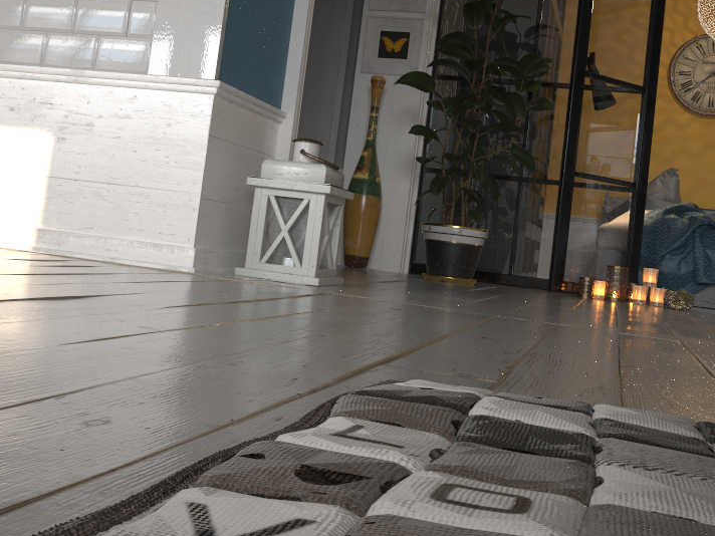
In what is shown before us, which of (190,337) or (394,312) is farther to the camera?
(394,312)

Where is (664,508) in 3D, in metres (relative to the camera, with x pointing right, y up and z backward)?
(0.18, -0.14, -0.52)

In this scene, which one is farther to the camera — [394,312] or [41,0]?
[41,0]

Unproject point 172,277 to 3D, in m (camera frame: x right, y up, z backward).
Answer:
(-0.50, -0.02, -2.46)

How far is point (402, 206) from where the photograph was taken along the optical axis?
5.27 m

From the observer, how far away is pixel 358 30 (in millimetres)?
5612

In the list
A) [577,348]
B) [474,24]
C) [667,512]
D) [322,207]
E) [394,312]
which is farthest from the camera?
[474,24]

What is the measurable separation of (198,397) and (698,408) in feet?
2.15

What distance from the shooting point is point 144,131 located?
9.19 feet

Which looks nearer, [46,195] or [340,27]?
[46,195]

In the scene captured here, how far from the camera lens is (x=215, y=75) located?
8.89ft

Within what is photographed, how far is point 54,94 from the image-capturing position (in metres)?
2.89

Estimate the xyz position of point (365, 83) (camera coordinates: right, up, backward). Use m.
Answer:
(0.04, 1.12, -5.34)

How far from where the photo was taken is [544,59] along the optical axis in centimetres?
458

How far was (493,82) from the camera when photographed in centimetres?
527

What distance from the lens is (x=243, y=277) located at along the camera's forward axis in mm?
2794

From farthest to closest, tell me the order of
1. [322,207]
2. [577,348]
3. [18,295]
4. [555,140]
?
[555,140], [322,207], [577,348], [18,295]

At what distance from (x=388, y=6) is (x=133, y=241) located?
3049mm

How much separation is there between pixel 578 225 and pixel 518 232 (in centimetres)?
50

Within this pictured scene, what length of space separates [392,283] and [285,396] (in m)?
2.86

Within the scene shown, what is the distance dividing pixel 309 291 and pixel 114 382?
1633 mm

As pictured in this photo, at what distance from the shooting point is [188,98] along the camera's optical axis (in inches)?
109

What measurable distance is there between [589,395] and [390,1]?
4.52 m
